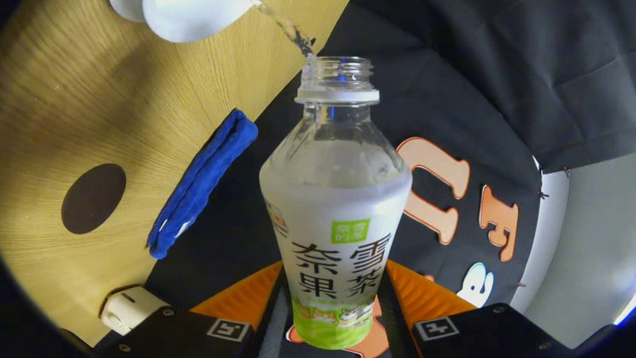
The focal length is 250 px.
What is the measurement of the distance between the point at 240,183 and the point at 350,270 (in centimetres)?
44.4

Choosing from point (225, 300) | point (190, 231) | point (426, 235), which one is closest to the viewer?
point (225, 300)

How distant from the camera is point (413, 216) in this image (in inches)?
21.98

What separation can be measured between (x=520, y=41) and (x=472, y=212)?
0.76 meters

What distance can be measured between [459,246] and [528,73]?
2.469ft

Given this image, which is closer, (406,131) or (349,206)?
(349,206)

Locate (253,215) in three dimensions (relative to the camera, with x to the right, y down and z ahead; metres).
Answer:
(-0.131, 0.088, 0.481)

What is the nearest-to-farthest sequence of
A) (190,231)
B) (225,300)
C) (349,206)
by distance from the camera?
1. (349,206)
2. (225,300)
3. (190,231)

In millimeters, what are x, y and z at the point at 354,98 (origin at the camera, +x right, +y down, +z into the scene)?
(11, -28, 71)

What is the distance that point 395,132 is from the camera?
1.916 ft

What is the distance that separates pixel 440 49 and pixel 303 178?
0.83 metres

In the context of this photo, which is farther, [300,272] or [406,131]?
[406,131]

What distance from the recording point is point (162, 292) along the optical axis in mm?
401

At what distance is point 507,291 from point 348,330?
39.13 inches

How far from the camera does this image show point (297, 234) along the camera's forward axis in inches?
3.14

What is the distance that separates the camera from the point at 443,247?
22.49 inches

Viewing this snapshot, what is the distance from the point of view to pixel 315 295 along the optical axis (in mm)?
99

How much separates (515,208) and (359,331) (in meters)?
0.95

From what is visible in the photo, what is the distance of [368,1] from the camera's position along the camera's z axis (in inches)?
20.80

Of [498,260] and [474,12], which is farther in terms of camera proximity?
[498,260]

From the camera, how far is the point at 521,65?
21.65 inches

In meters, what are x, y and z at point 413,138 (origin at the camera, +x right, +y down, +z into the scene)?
(0.252, -0.118, 0.597)

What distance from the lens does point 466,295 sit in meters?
0.58
